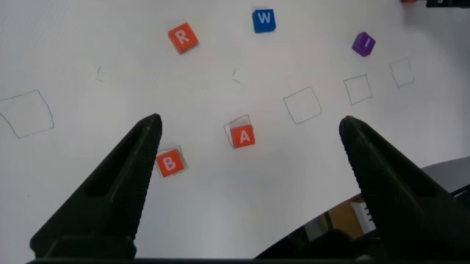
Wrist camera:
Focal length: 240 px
Of the two objects, the block at (x=181, y=35) and the pen-drawn square at (x=302, y=103), the one with the shorter real length is the block.
The horizontal direction the cube at (x=364, y=42) must move in the image to reach the block at (x=181, y=35) is left.
To reach the pen-drawn square at (x=302, y=103), the block at (x=181, y=35) would have to move horizontally in the image, toward the right.
the on-screen vertical direction for getting the pen-drawn square at (x=302, y=103) to the block at (x=181, y=35) is up
Toward the pen-drawn square at (x=302, y=103), the cube at (x=364, y=42) must move in the image in this vertical direction: down.
